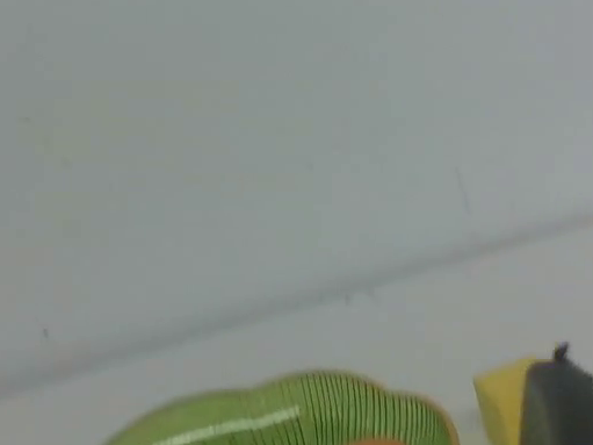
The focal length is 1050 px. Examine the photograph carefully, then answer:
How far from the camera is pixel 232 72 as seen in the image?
0.723 metres

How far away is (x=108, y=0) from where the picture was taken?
2.285ft

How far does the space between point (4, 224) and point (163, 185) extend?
11.8 centimetres

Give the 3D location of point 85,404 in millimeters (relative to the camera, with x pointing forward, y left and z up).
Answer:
(732, 147, -126)

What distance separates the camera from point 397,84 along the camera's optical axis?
2.424ft

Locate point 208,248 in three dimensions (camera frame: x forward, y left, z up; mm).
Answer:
(768, 65, -19)

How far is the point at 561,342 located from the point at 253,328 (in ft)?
0.770

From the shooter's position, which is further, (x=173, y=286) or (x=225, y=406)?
(x=173, y=286)

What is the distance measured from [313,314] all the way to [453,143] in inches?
6.26

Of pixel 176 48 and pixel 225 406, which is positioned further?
pixel 176 48

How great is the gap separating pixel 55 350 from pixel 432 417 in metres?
0.368

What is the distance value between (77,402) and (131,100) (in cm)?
21.5

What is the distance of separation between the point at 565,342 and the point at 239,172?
255mm

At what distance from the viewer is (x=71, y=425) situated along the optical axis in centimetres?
70.7

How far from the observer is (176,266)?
2.528ft

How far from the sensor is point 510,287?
718 millimetres

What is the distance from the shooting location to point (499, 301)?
2.310 feet

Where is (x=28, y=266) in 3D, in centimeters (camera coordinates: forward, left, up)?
(76.1, 19.5, -3.2)

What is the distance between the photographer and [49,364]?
791mm

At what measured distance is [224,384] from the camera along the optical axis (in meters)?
0.705

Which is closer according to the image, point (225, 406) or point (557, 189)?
point (225, 406)
